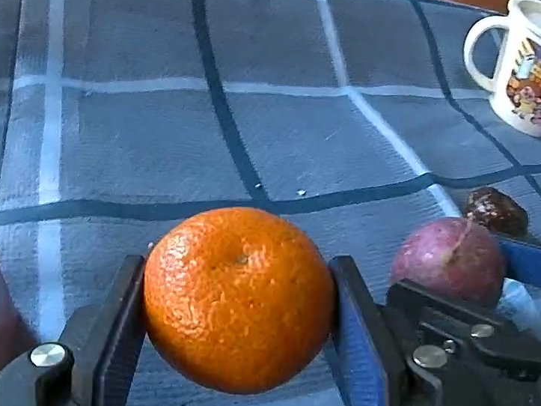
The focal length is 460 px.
Query: If a sideways scanning beam hits the small orange fruit located at (239,299) after the purple-pink fruit located at (452,255), is it travelling toward the left or right?
Result: left
Query: Suppose a bug flipped the camera feed horizontally. Would the small orange fruit located at (239,299) then show up to the right or left of the purple-pink fruit located at (452,255)?
Result: right
Query: Using a depth slice that isolates whichever of the small orange fruit located at (239,299) and the purple-pink fruit located at (452,255) is nearer, would the slice contain the purple-pink fruit located at (452,255)?
Result: no
